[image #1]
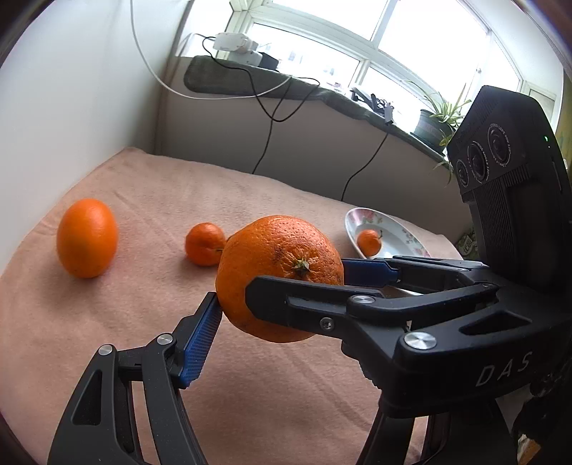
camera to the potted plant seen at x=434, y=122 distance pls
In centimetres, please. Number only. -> 48.4
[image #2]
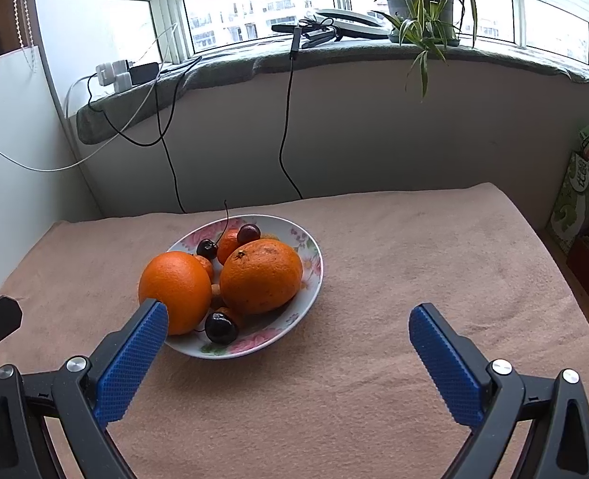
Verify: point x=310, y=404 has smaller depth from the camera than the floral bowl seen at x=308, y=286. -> yes
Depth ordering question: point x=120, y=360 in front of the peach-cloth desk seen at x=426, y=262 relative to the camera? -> yes
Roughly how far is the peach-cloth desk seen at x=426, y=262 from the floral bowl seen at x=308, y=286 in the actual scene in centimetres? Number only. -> 13.2
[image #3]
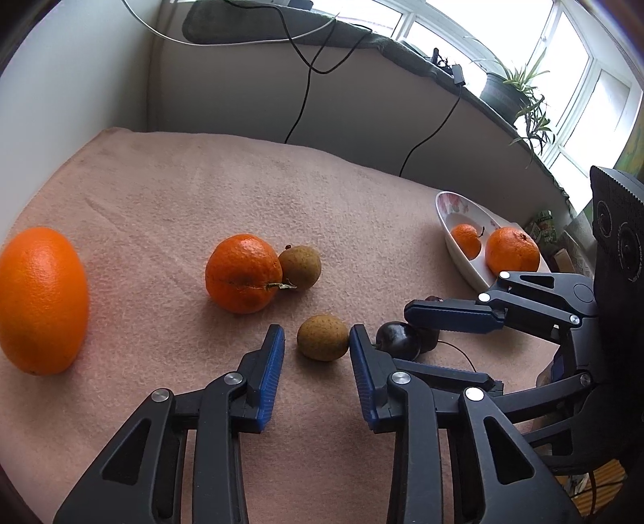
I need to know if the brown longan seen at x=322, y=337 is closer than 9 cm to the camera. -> no
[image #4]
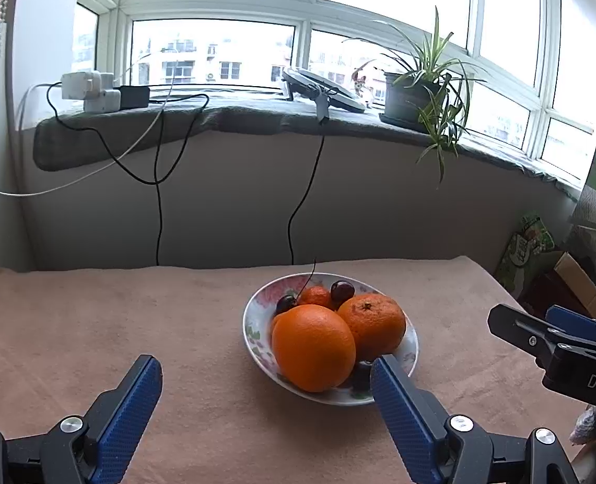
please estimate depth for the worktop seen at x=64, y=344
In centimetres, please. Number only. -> 25.4
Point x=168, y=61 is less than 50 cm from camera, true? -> no
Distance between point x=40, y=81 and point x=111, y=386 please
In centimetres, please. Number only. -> 58.0
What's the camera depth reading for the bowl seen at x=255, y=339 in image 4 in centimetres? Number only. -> 28.3
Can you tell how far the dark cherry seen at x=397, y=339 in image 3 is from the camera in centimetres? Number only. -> 12.8
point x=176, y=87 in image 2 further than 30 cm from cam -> yes
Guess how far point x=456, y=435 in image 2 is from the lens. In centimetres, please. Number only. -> 14.9
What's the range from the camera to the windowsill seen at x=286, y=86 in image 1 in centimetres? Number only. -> 38.5
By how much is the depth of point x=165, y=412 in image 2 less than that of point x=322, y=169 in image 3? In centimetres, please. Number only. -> 5.6
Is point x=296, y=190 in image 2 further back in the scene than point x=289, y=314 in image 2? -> yes
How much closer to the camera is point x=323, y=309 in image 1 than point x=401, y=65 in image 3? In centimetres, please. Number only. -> 22.6
